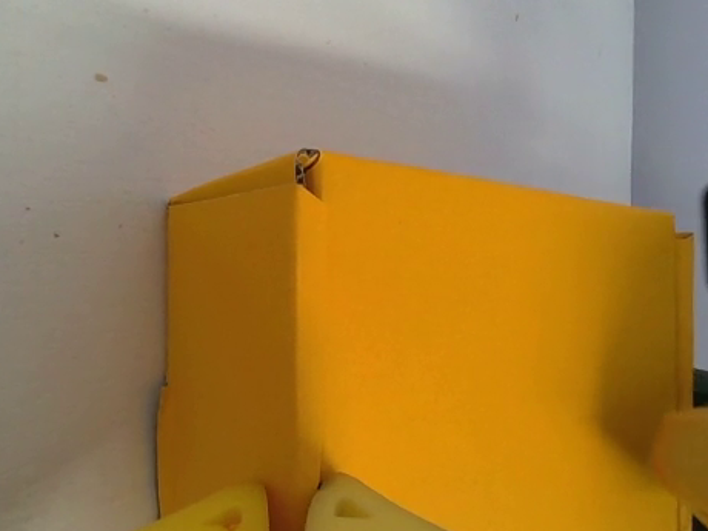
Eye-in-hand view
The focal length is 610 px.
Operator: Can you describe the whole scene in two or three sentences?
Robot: An orange-yellow cardboard box fills much of the view, set against a whitish surface with a few small specks and soft shadows. Two yellowish gripper tips reach in from the bottom edge. At the right there is a bluish-grey area, along with dark and blurry orange shapes cut off by the frame.
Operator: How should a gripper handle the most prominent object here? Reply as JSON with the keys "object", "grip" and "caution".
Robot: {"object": "orange-yellow cardboard box", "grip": "close the fingers gently on opposite sides of the box", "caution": "avoid squeezing hard, as cardboard can crush, and avoid catching the open seam at the corner"}
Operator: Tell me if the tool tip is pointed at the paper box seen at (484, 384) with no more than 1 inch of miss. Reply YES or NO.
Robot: NO
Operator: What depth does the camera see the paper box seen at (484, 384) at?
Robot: approximately 4.8 inches
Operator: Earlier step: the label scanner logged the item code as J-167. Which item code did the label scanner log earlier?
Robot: J-167
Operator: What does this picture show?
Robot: A close-up of an orange-yellow cardboard box against a pale surface, with two yellowish gripper fingertips at the bottom edge.
